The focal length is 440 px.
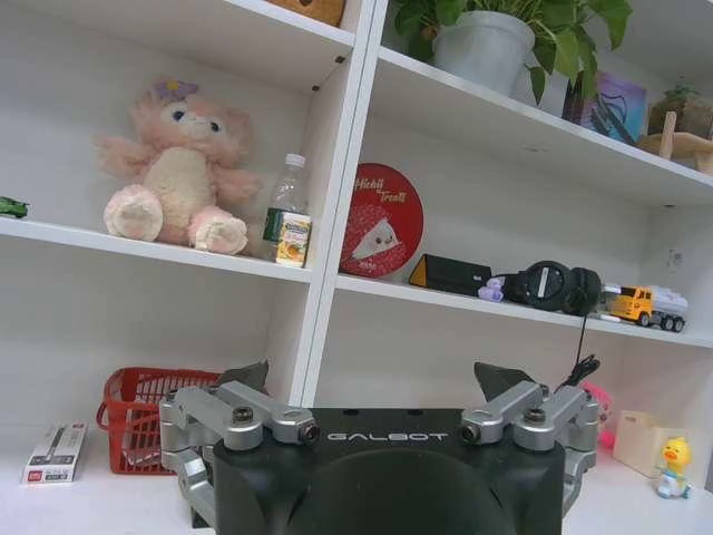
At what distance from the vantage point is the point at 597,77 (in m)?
0.883

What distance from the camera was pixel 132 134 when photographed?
0.748 m

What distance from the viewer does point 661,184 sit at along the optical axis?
98.8cm

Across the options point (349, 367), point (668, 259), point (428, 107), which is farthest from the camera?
point (668, 259)

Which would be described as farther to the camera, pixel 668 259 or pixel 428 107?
pixel 668 259

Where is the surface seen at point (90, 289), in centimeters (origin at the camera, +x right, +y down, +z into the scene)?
(-44.9, 3.2, 74.2)

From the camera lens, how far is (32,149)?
700mm

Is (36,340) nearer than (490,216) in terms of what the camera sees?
Yes

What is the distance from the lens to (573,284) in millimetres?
838

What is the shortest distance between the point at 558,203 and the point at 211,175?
0.842 meters

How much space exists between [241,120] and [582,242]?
2.944ft

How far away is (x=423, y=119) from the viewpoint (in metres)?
0.852

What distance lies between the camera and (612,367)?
120.8cm

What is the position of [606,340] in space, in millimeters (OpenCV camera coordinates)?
(699, 192, 1191)

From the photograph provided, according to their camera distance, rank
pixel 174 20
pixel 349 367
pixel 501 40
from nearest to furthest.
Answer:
pixel 174 20 → pixel 501 40 → pixel 349 367

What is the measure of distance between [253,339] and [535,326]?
69.9cm

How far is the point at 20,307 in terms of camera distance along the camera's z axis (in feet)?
2.325

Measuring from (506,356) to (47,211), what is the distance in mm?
1005

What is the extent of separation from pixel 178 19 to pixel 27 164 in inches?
13.47

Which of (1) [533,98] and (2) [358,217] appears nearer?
(2) [358,217]

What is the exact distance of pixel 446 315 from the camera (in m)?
1.004

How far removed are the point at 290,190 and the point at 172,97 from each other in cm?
24.0

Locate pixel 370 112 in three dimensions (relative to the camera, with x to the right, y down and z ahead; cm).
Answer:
(3.6, -31.5, 86.4)
